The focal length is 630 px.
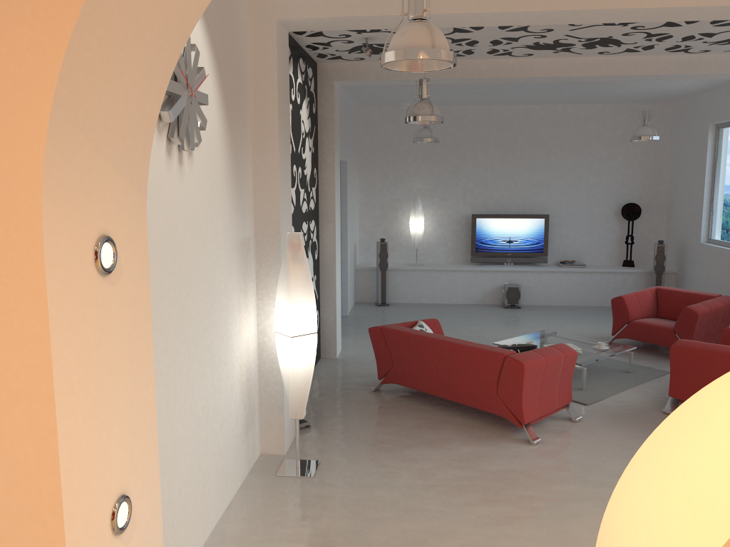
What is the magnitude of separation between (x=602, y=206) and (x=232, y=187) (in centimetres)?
880

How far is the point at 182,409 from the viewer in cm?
342

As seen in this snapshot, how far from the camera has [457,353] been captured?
554cm

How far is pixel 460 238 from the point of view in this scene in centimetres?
1167

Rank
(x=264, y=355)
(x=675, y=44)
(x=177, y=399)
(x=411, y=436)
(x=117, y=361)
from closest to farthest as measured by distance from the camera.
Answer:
1. (x=117, y=361)
2. (x=177, y=399)
3. (x=264, y=355)
4. (x=411, y=436)
5. (x=675, y=44)

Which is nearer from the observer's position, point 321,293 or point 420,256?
point 321,293

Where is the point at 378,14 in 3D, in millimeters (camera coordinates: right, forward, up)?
(93, 4459, 1828)

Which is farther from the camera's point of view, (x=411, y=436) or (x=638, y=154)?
(x=638, y=154)

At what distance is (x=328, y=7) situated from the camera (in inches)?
177

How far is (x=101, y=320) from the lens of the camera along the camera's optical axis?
1584mm

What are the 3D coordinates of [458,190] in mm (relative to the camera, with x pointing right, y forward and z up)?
(1712, 11549, 1517)

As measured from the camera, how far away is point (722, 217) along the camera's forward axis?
937cm

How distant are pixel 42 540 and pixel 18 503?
10 centimetres

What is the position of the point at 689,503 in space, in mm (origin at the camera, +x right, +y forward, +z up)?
(744, 1452, -530)

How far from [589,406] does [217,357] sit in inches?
150

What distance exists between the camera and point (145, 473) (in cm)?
184

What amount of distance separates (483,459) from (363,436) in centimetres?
103

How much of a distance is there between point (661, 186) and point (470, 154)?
3417mm

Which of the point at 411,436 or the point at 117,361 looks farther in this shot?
the point at 411,436

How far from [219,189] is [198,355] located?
1.05 metres

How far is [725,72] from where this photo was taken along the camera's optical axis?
6.86 metres

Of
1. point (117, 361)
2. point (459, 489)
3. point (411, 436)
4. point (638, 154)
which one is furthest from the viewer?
point (638, 154)

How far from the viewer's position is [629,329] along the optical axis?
26.3ft
